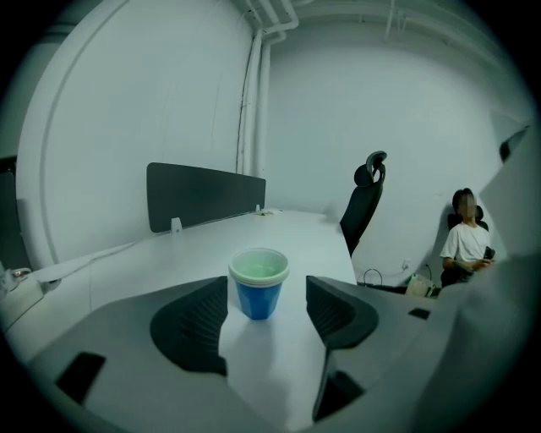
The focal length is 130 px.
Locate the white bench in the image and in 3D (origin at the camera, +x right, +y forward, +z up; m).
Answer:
(287,229), at (0.077, 0.561, -0.058)

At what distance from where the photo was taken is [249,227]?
1.855 feet

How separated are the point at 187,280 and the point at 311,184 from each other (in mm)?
1050

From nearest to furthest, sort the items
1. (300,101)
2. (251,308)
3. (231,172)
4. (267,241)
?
(251,308) < (267,241) < (231,172) < (300,101)

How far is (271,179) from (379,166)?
0.83m

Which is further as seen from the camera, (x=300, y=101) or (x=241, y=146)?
(x=300, y=101)

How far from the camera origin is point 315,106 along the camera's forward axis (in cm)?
88.9

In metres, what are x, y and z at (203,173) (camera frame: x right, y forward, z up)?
(-0.279, 0.482, 0.179)

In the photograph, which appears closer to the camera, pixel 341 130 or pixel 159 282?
pixel 159 282

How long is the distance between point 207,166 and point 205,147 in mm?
103

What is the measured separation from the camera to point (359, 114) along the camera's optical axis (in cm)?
78.3

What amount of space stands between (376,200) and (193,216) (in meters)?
0.71

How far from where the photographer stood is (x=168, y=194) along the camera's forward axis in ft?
1.21

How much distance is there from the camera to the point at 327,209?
1.02m

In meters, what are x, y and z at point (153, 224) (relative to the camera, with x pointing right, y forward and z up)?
(-0.383, 0.332, -0.026)

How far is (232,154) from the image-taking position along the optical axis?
79.8 centimetres

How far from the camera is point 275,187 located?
44.68 inches

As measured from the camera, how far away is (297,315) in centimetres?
15.3
